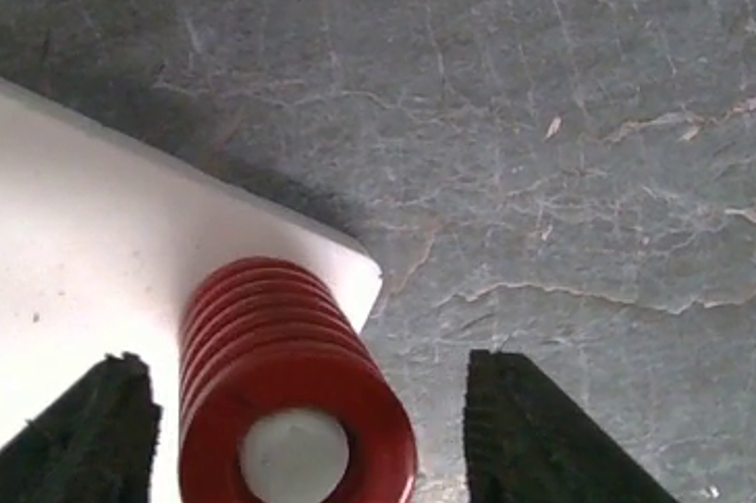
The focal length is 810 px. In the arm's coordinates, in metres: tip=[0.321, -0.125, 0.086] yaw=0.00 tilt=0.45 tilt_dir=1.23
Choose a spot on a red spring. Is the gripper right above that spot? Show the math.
Red spring: at (295, 437)
Spot straight below the gripper: (315, 419)
Error right in the picture ≈ -0.003 m
Error up in the picture ≈ -0.002 m
Picture right, in the arm's axes = (cos(yaw), sin(yaw)) = (cos(0.00), sin(0.00)) = (1.000, 0.000)
Picture up, in the arm's axes = (-sin(yaw), cos(yaw)) = (0.000, 1.000)
Move = error right * picture right + error up * picture up = -0.003 * (1.000, 0.000) + (-0.002) * (0.000, 1.000) = (-0.003, -0.002) m
New position = tip + move = (0.321, -0.125) + (-0.003, -0.002) = (0.318, -0.127) m
Distance to move = sqrt((-0.003)^2 + (-0.002)^2) = 0.004 m
Lined up (within 0.02 m)? 0.004 < 0.02, so yes
